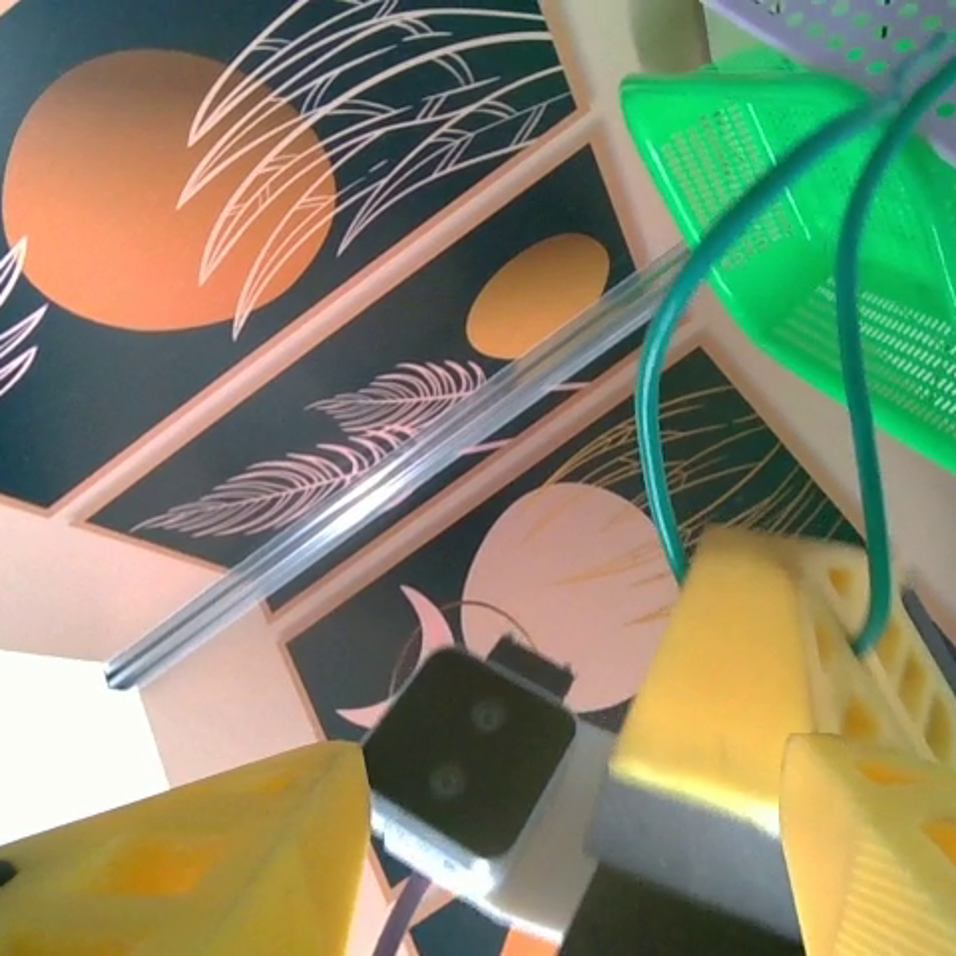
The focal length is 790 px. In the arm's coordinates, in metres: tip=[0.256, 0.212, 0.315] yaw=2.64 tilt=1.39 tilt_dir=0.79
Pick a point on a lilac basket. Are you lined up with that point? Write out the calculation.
Lilac basket: pixel (859, 40)
Spot straight below the gripper: right of the image
Gap right in the image ≈ -0.089 m
Gap up in the image ≈ -0.308 m
Image right, in the arm's axes = (cos(yaw), sin(yaw)) = (cos(2.64), sin(2.64)) = (-0.877, 0.481)
Image up, in the arm's axes = (-sin(yaw), cos(yaw)) = (-0.481, -0.877)
Move = gap right × image right + gap up × image up = -0.089 × (-0.877, 0.481) + (-0.308) × (-0.481, -0.877) = (0.226, 0.227) m
Goal = tip + move = (0.256, 0.212) + (0.226, 0.227) = (0.482, 0.439) m
Length of the move = √(0.226² + 0.227²) = 0.320 m
Lined up (within 0.02 m)? 0.320 ≥ 0.02, so no
